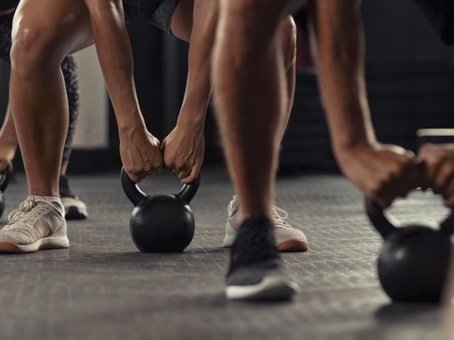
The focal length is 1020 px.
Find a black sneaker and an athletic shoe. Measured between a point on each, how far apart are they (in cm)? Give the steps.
Black sneaker: at (257, 265), depth: about 226.4 cm
Athletic shoe: at (279, 229), depth: about 295.9 cm
Offset across the image: about 13.3 cm
Depth offset = 295.9 - 226.4 = 69.5 cm
Distance = sqrt(offset across the image^2 + depth offset^2) = sqrt(13.3^2 + 69.5^2) = 70.8 cm
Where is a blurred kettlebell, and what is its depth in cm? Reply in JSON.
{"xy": [414, 256], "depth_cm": 219.2}
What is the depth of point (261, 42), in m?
2.279
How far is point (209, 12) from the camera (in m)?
2.934
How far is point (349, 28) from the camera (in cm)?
231.4
